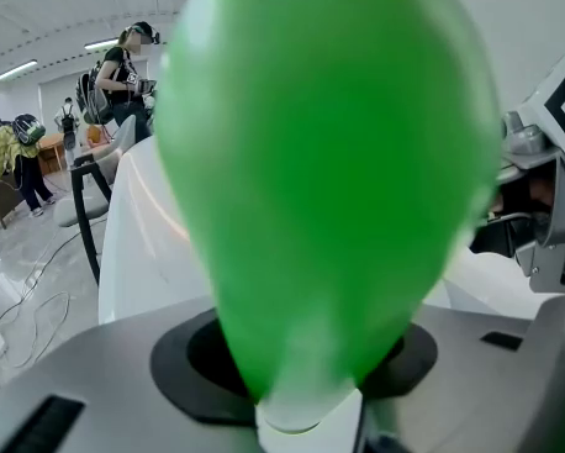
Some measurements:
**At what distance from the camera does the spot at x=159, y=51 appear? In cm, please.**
286.2 cm

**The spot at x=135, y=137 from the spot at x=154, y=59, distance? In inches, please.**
189.4 in

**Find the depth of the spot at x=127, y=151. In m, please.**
0.630 m

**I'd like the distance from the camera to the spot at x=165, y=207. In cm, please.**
76.6 cm

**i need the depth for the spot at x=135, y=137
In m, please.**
0.740 m

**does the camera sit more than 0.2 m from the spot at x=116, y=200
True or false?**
true

